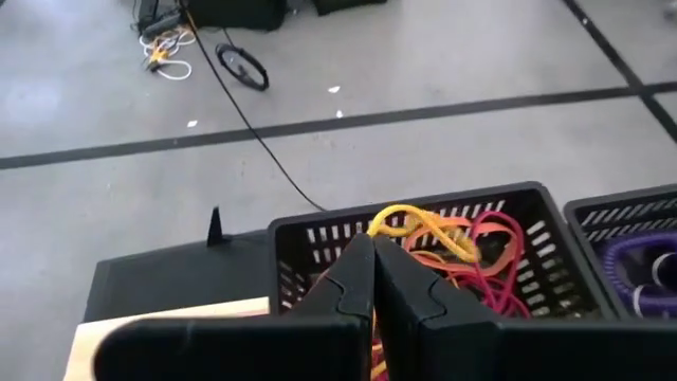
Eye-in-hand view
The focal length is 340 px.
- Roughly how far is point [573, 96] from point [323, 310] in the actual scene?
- Around 2.08 m.
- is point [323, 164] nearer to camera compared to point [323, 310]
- no
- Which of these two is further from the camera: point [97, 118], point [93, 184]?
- That would be point [97, 118].
